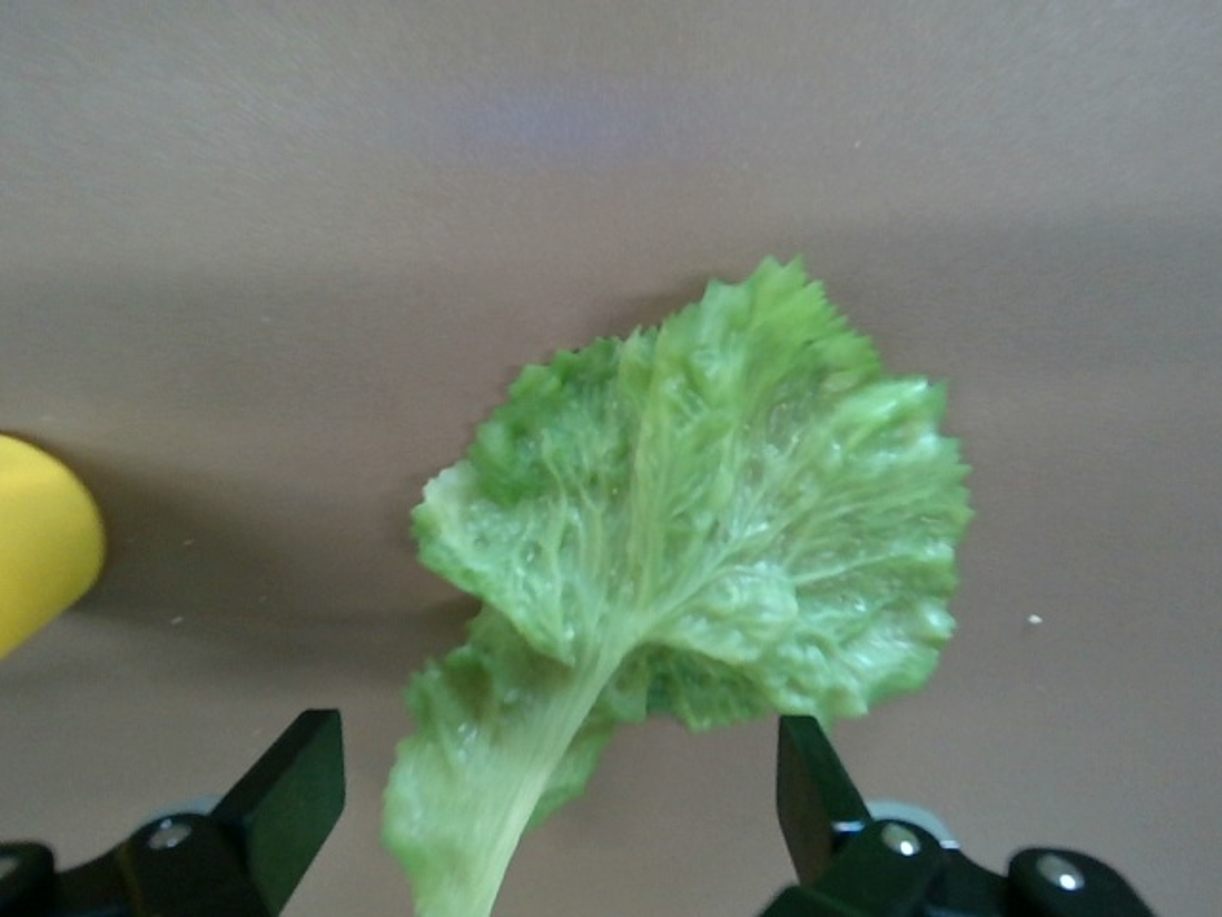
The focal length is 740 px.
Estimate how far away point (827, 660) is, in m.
0.172
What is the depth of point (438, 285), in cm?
15.9
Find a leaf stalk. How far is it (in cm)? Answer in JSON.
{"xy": [499, 795], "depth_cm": 16.5}
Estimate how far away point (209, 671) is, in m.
0.195
